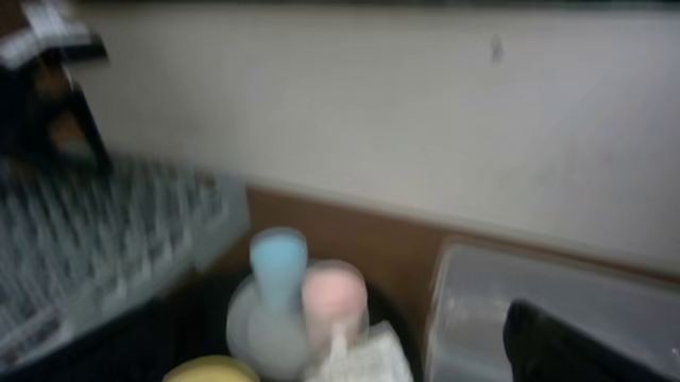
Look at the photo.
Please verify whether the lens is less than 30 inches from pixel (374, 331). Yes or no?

yes

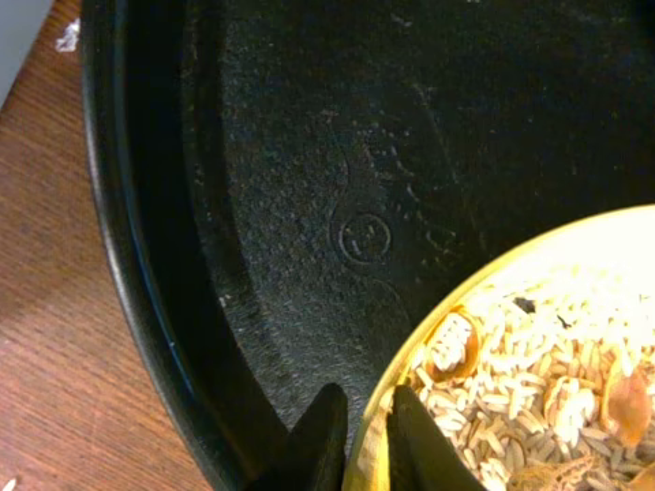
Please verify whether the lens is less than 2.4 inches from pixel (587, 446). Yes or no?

no

